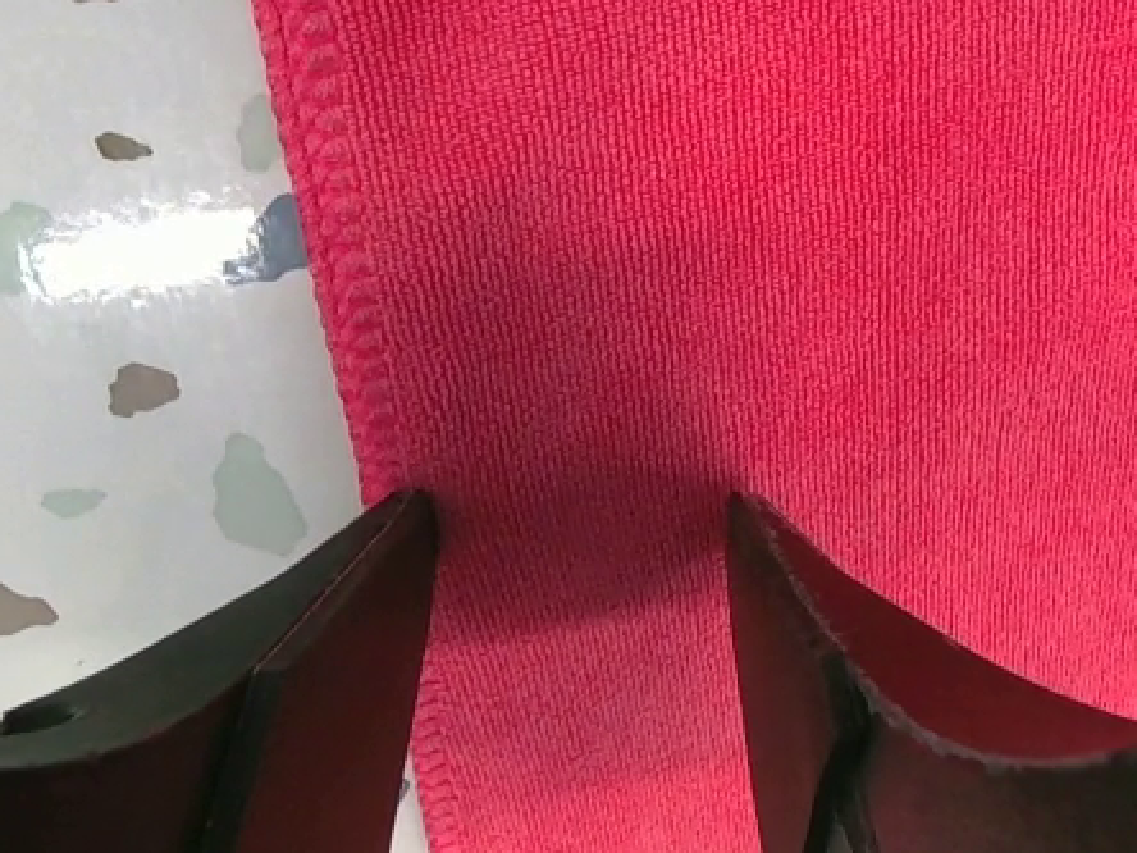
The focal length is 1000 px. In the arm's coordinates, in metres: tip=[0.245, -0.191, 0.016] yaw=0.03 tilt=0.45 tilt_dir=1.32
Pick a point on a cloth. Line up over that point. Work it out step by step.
Cloth: pixel (889, 131)
Going straight down, the gripper lands at: (575, 505)
Gap right in the picture ≈ 0.043 m
Gap up in the picture ≈ 0.056 m
Picture right, in the arm's axes = (cos(yaw), sin(yaw)) = (cos(0.03), sin(0.03)) = (1.000, 0.030)
Picture up, in the arm's axes = (-sin(yaw), cos(yaw)) = (-0.030, 1.000)
Move = gap right · picture right + gap up · picture up = 0.043 · (1.000, 0.030) + 0.056 · (-0.030, 1.000) = (0.041, 0.057) m
Goal = tip + move = (0.245, -0.191) + (0.041, 0.057) = (0.286, -0.134) m
Distance to move = √(0.041² + 0.057²) = 0.070 m
Lined up before the move (within 0.02 m)? 0.070 ≥ 0.02, so no
